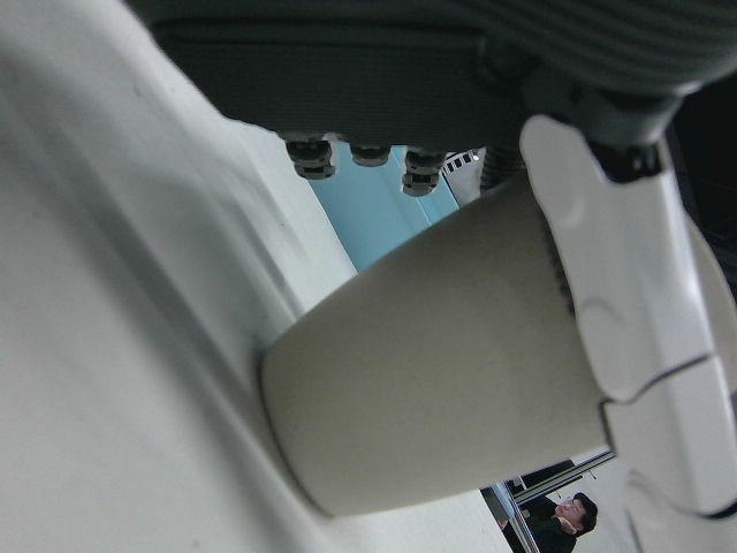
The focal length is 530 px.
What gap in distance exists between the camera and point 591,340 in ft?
0.273

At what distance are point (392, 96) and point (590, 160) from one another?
3.2 cm

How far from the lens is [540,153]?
0.080m

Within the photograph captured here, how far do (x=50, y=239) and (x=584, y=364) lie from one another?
100 millimetres

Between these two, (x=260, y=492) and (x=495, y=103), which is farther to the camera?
(x=260, y=492)

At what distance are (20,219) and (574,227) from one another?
3.40 inches

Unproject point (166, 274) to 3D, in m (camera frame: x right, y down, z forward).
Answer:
(-0.047, 0.000, 0.123)

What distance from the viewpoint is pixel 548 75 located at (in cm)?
7.4

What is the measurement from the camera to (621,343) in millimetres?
80

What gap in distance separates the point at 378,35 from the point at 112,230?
69 mm

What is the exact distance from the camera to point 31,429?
0.069 m

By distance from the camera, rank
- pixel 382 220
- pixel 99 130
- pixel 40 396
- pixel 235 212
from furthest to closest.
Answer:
pixel 382 220
pixel 235 212
pixel 99 130
pixel 40 396

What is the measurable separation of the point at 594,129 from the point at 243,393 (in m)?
0.102

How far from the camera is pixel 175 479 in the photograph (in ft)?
0.303

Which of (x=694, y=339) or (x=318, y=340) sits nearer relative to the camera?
(x=694, y=339)

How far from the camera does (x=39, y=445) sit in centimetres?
6.9

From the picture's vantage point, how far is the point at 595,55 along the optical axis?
0.204 feet

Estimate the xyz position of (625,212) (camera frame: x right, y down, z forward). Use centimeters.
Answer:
(3.5, -0.9, 7.4)

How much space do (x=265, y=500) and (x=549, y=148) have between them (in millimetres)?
95

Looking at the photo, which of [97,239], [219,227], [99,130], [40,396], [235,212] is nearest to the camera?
[40,396]

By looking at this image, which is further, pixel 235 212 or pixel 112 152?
pixel 235 212

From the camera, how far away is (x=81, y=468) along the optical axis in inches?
2.92

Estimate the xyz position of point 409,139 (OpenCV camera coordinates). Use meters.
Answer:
(0.007, -0.024, 0.095)
